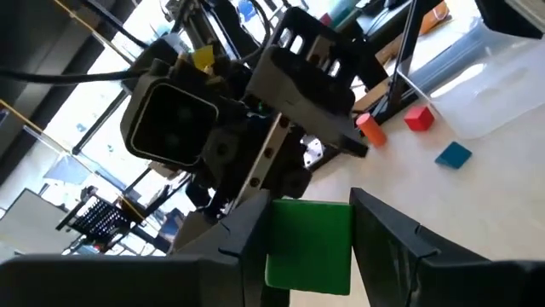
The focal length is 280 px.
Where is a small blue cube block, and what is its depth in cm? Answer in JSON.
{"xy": [455, 154], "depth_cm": 36.7}
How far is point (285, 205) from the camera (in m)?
0.10
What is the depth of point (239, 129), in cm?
16.8
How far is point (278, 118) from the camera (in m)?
0.16
